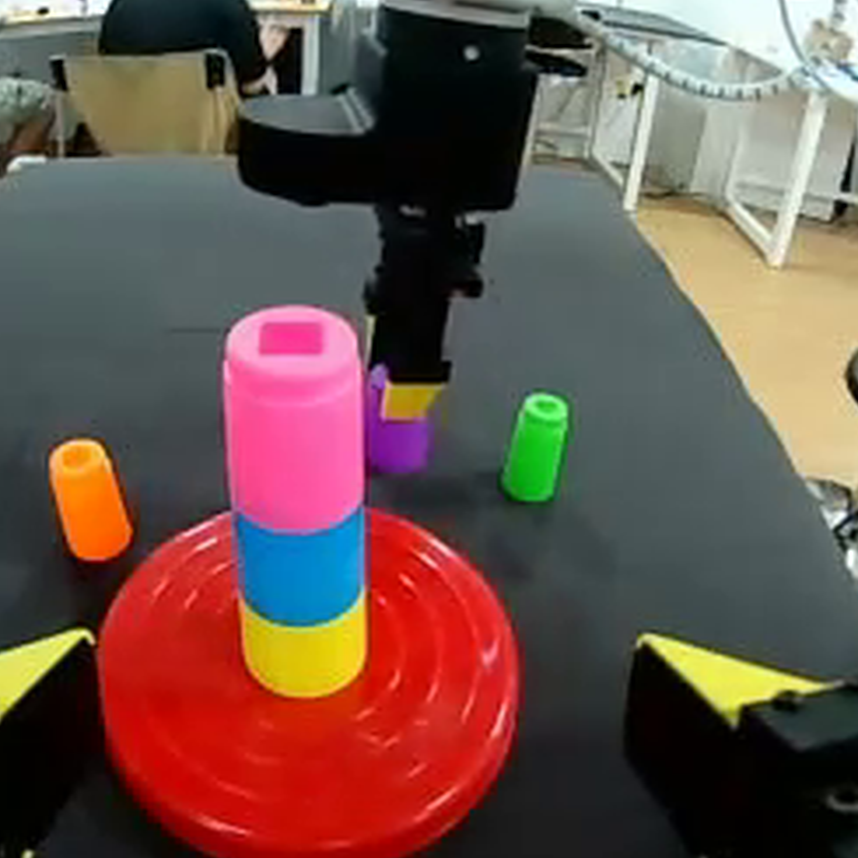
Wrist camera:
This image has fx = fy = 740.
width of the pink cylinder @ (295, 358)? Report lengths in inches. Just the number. 1.4
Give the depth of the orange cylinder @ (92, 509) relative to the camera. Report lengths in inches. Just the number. 12.5
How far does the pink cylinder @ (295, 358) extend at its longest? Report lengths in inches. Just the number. 2.5
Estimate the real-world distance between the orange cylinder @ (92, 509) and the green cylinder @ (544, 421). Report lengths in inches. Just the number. 8.5
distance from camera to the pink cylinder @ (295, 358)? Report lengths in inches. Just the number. 7.4
